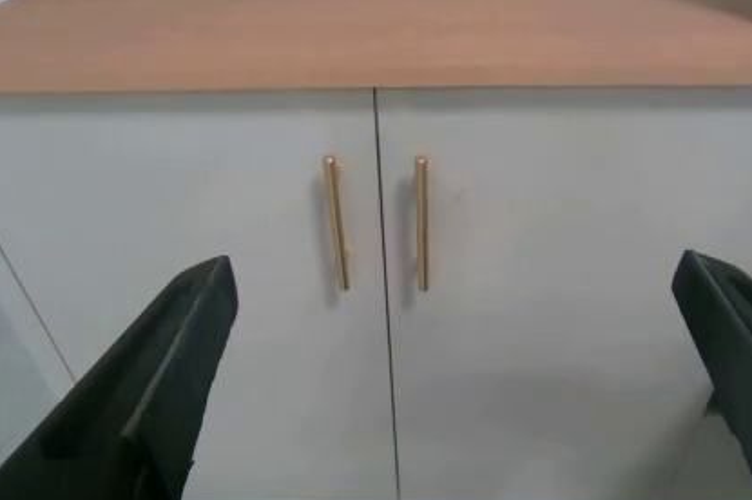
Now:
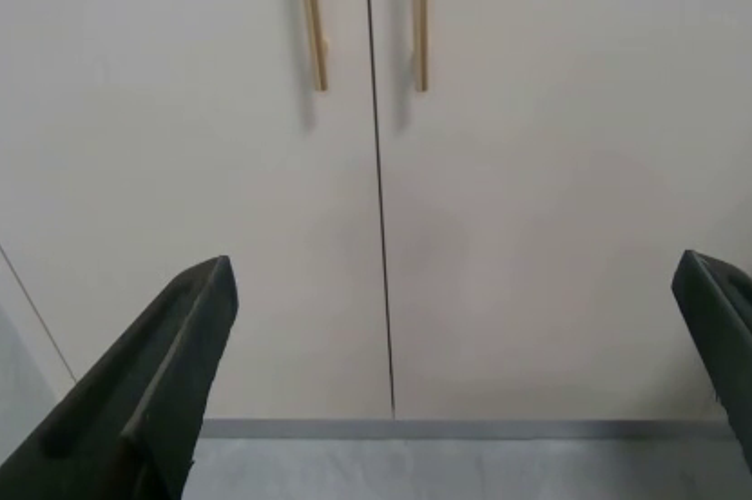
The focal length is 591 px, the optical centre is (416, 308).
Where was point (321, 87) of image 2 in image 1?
[344, 286]
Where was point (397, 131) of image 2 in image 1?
[404, 306]
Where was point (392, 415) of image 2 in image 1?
[397, 499]
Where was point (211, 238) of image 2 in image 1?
[249, 375]
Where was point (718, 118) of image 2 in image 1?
[665, 298]
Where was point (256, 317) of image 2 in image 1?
[284, 430]
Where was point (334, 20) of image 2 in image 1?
[354, 235]
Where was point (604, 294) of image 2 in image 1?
[576, 416]
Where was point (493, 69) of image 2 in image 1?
[481, 267]
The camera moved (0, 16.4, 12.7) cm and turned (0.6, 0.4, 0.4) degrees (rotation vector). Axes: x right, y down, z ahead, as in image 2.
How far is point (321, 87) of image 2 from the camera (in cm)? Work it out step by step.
Same point in image 1: (344, 286)
Lens distortion: small
With the camera's turn undone = (344, 286) rotated by (-0.6, -0.4, -0.4) degrees = (340, 293)
Parallax in y = 293 − 87 = 206 px
Pixels from centre = 293 − 308 = -15 px
Depth = (focal length × move down − pixels from centre × move ahead) ÷ parallax = (591 × 16.4 − (-15) × 12.7) ÷ 206 = (9692.4 − (-190.5)) ÷ 206 = 9882.9 ÷ 206 = 48.0 cm
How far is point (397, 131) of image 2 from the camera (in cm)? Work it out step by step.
Same point in image 1: (404, 306)
Lens distortion: small
With the camera's turn undone = (404, 306) rotated by (-0.6, -0.4, -0.4) degrees = (400, 312)
Parallax in y = 312 − 131 = 181 px
Pixels from centre = 312 − 308 = 4 px
Depth = (focal length × move down − pixels from centre × move ahead) ÷ parallax = (591 × 16.4 − 4 × 12.7) ÷ 181 = (9692.4 − 50.8) ÷ 181 = 9641.6 ÷ 181 = 53.3 cm
